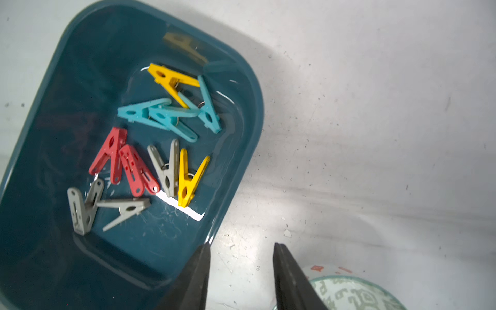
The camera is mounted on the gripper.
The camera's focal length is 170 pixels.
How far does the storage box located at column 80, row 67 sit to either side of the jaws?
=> My estimate is 13.7 cm left.
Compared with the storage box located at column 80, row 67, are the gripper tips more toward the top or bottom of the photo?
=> The gripper tips are nearer the bottom of the photo than the storage box located at column 80, row 67.
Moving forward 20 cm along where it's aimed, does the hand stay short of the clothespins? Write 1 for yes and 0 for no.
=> 0
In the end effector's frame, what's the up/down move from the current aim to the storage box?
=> 8.4 cm up.
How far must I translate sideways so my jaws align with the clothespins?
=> I'd say 11.2 cm left.
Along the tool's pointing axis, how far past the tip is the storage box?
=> Close to 9.5 cm.
